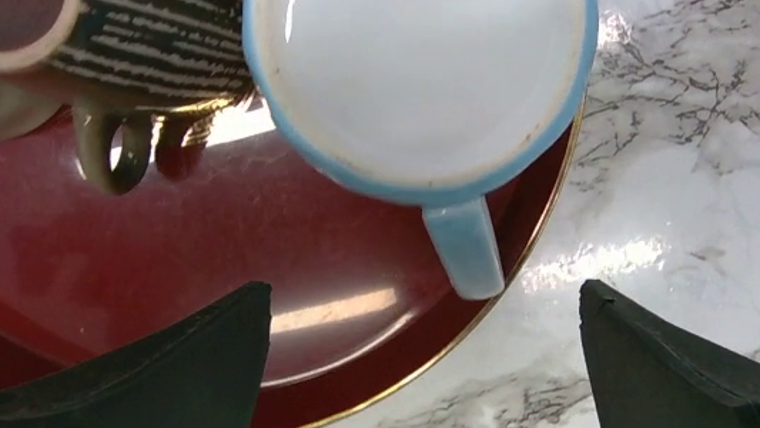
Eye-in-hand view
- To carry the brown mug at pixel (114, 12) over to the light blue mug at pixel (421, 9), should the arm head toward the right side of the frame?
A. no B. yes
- B
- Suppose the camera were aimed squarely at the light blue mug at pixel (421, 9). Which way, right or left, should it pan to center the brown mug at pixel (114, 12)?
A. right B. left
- B
